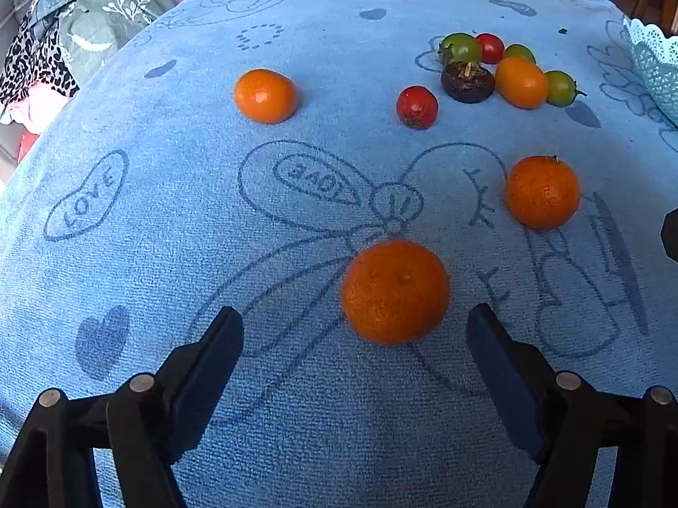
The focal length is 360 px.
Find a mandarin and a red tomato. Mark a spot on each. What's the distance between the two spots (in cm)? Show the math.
Mandarin: pixel (394, 286), depth ≈ 11.6 cm
Red tomato: pixel (417, 106), depth ≈ 20.2 cm
Difference across the image ≈ 9.1 cm
Depth difference = 20.2 - 11.6 = 8.6 cm
Total distance = sqrt(difference across the image^2 + depth difference^2) = sqrt(9.1^2 + 8.6^2) = 12.5 cm
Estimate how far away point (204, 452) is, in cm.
10.0
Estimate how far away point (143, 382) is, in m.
0.06
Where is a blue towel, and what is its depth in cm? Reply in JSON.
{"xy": [347, 458], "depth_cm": 10.2}
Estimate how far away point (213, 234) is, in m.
0.16
